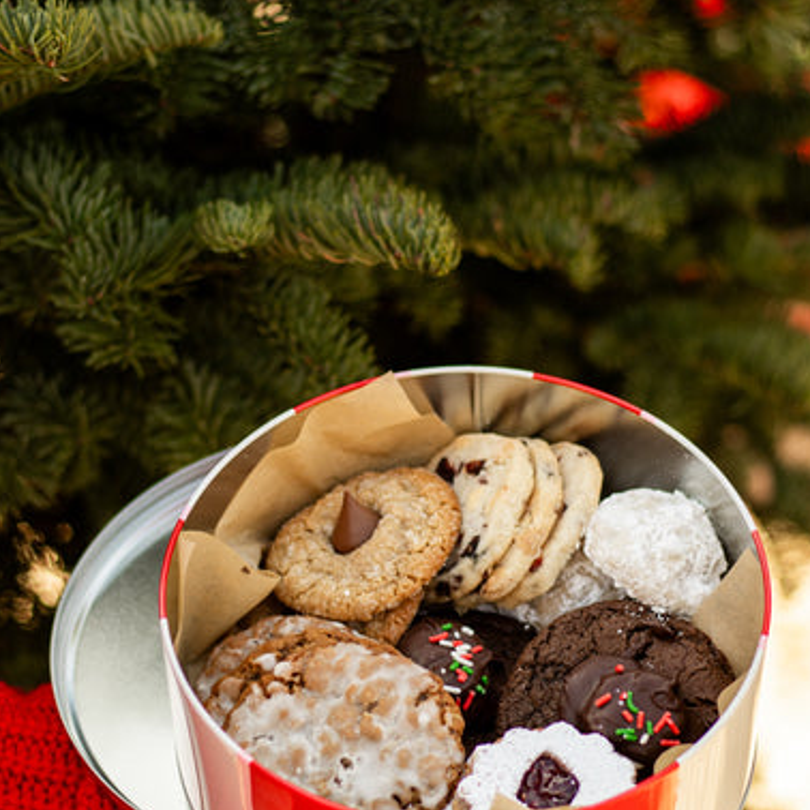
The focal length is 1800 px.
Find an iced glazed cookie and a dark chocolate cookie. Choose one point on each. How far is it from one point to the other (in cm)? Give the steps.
Iced glazed cookie: pixel (346, 721), depth ~ 61.9 cm
Dark chocolate cookie: pixel (624, 643), depth ~ 65.1 cm
Difference in the image plane ~ 10.3 cm
Depth difference = 65.1 - 61.9 = 3.2 cm
Total distance = sqrt(difference in the image plane**2 + depth difference**2) = sqrt(10.3**2 + 3.2**2) = 10.8 cm
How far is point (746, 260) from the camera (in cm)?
76.2
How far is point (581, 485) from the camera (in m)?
0.693
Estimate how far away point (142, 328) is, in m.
0.639
